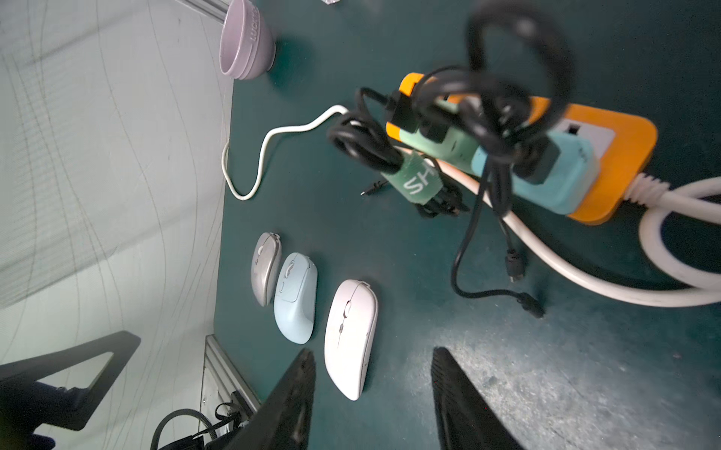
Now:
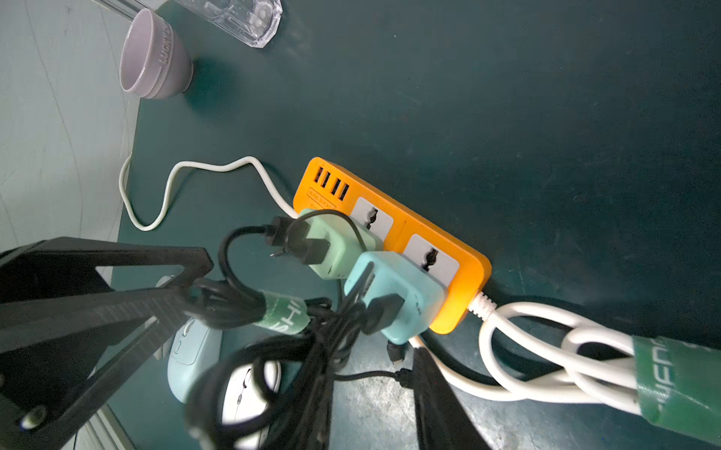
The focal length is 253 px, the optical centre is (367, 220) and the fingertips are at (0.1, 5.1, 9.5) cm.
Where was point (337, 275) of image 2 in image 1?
[460, 154]
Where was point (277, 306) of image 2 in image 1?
[412, 161]
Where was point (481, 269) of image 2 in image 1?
[651, 132]
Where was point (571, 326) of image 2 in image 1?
out of view
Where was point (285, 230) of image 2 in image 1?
[410, 103]
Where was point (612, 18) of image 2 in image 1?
out of view
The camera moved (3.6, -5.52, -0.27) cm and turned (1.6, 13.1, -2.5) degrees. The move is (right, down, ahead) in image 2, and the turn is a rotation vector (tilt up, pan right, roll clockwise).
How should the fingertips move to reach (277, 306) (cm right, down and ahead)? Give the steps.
In image 1: (412, 161)
Lens distortion: small
Without the rotation = (412, 161) rotated by (-1.6, -13.1, 2.5) degrees = (356, 170)
Parallax in y = 170 - 306 = -136 px
Pixels from centre = 170 - 220 = -50 px
Depth = (focal length * move down - pixels from centre * move ahead) / parallax = (253 * (-5.52) - (-50) * (-0.27)) / (-136) = (-1396.56 - 13.5) / (-136) = -1410.06 / (-136) = 10.4 cm
Right of the camera ~ -3.7 cm
Down from the camera ~ 3.3 cm
From the fingertips = (right, down, depth) - fingertips = (-3.7, 3.3, 10.4) - (0.1, 5.1, 9.5) = (-3.8, -1.8, 0.9) cm
Would closing now pinch that exact spot? no
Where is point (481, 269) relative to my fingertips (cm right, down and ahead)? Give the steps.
In image 1: (651, 132)
Lens distortion: small
Without the rotation = (651, 132) rotated by (-1.6, -13.1, 2.5) degrees = (547, 164)
Parallax in y = 164 - 269 = -105 px
Pixels from centre = 164 - 220 = -56 px
Depth = (focal length * move down - pixels from centre * move ahead) / parallax = (253 * (-5.52) - (-56) * (-0.27)) / (-105) = (-1396.56 - 15.12) / (-105) = -1411.68 / (-105) = 13.4 cm
Right of the camera ~ 6.0 cm
Down from the camera ~ 2.4 cm
From the fingertips = (right, down, depth) - fingertips = (6.0, 2.4, 13.4) - (0.1, 5.1, 9.5) = (5.9, -2.7, 3.9) cm
Would closing now pinch that exact spot? no
